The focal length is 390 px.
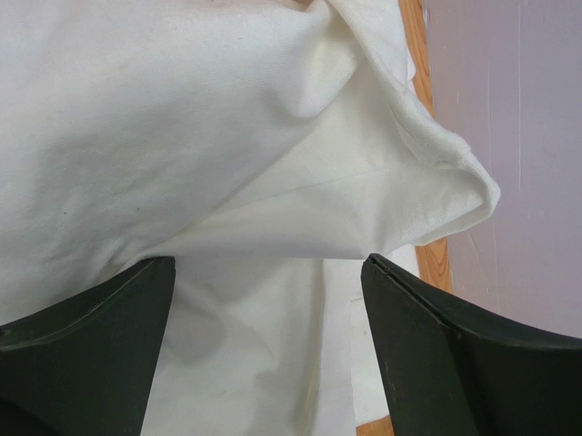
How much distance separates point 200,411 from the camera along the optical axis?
0.530 ft

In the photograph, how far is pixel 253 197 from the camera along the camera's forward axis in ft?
0.483

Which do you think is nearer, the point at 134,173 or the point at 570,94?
the point at 134,173

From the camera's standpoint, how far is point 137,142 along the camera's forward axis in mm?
113

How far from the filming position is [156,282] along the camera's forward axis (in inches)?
5.03

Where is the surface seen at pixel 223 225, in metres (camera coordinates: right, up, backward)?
(-0.025, -0.003, -0.142)

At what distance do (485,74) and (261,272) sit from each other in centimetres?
17.4

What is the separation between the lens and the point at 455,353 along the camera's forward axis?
0.254ft

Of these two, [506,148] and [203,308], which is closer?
[203,308]

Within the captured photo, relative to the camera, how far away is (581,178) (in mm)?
219

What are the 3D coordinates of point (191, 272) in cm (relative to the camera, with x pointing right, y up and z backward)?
(-3.8, -2.0, -14.6)

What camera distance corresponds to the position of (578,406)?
2.06 inches

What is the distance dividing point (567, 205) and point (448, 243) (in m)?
0.086

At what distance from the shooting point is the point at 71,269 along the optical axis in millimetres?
119

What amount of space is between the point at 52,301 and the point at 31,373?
0.069 m

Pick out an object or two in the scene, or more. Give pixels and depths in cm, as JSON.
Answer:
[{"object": "white cloth", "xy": [113, 136], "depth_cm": 10.9}]

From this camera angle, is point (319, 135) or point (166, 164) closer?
point (166, 164)

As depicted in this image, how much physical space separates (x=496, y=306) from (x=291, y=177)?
0.231 m
